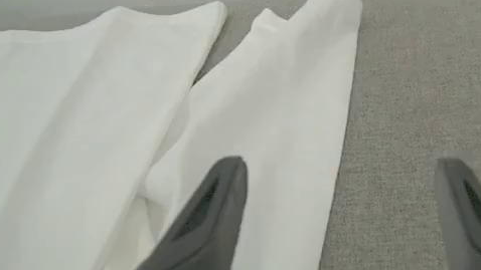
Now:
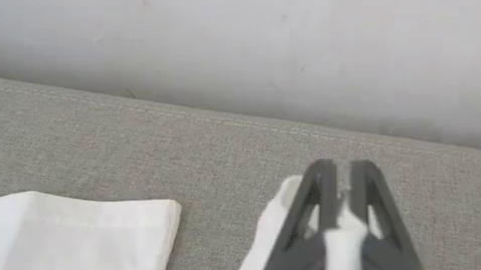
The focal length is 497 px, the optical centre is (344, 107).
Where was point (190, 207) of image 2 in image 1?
[234, 12]
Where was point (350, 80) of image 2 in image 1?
out of view
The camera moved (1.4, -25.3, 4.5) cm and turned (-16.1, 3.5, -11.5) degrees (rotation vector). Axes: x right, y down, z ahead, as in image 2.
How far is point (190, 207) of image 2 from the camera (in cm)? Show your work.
In image 1: (234, 12)
Lens distortion: small
Without the rotation = (234, 12) rotated by (16.1, -3.5, 11.5) degrees = (227, -174)
Disparity in y = -174 - 207 = -381 px
Pixels from centre = -174 - 107 = -281 px
Depth = (focal length * move down - pixels from centre * move ahead) / disparity = (497 * (-25.3) - (-281) * 4.5) / (-381) = (-12574.1 - (-1264.5)) / (-381) = -11309.6 / (-381) = 29.7 cm
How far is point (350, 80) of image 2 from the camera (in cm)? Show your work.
In image 1: out of view, so can't triangulate
Estimated depth ≈ 43.4 cm
